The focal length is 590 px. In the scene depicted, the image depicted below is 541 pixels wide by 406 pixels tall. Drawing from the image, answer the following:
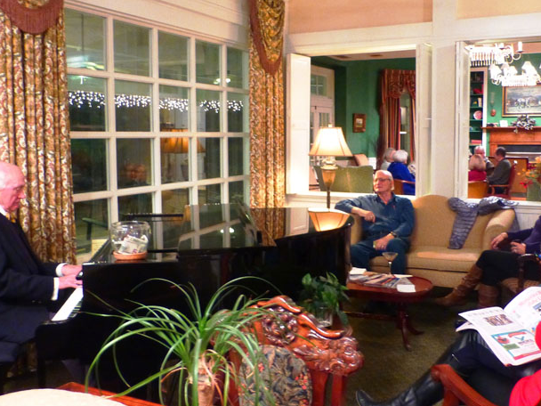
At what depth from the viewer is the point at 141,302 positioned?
2567 millimetres

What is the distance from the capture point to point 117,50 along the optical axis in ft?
14.6

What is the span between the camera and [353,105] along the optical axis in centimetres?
1105

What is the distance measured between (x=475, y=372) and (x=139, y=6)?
3539 millimetres

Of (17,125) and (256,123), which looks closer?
(17,125)

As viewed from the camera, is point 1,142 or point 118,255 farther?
point 1,142

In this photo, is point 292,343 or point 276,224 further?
point 276,224

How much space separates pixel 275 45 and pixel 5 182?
3.55m

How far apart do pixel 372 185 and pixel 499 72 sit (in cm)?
399

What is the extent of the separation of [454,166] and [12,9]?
3.95 metres

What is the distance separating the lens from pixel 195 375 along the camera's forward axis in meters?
1.09

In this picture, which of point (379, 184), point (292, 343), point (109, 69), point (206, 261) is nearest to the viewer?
point (292, 343)

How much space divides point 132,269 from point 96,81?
7.03 feet

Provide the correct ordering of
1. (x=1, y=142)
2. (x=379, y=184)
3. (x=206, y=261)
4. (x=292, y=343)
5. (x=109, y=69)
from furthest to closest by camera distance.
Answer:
(x=379, y=184), (x=109, y=69), (x=1, y=142), (x=206, y=261), (x=292, y=343)

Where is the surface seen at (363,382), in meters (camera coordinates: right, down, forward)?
(0.54, 1.04, 3.42)

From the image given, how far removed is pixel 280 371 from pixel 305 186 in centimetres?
474

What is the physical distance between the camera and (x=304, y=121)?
6.45 meters

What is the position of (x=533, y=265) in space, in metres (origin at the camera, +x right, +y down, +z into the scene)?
(1.88, 0.45, 4.11)

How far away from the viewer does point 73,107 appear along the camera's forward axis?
13.4ft

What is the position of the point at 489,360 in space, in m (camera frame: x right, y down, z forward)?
(0.83, 0.60, 2.21)

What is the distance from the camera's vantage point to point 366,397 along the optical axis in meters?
2.37

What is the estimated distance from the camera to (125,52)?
4518mm

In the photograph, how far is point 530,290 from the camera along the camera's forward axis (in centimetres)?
234
